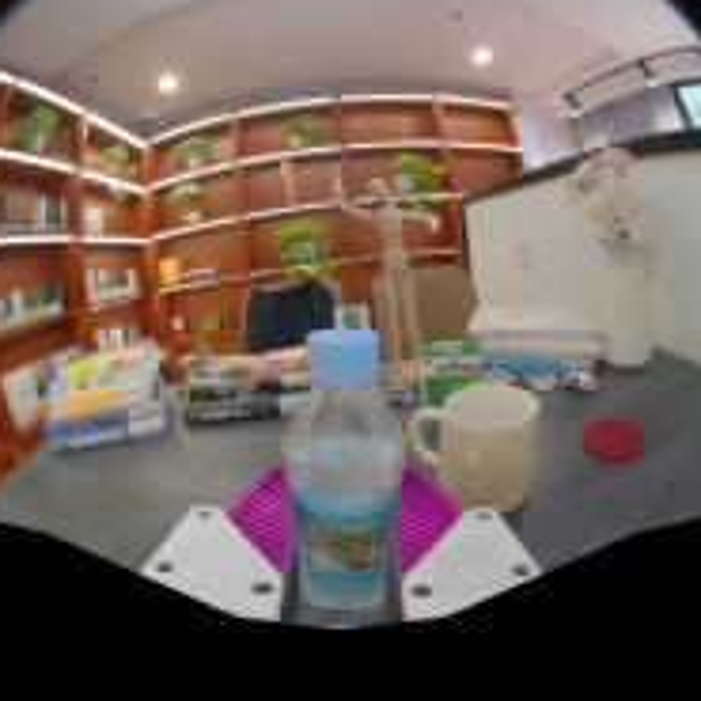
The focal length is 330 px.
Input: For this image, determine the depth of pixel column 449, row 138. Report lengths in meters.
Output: 2.199m
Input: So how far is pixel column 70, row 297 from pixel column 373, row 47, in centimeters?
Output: 252.3cm
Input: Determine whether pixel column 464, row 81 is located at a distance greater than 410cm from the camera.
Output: no
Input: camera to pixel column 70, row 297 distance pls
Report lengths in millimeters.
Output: 1392mm
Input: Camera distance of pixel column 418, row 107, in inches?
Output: 84.0in
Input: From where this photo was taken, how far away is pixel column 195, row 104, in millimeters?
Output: 1830mm
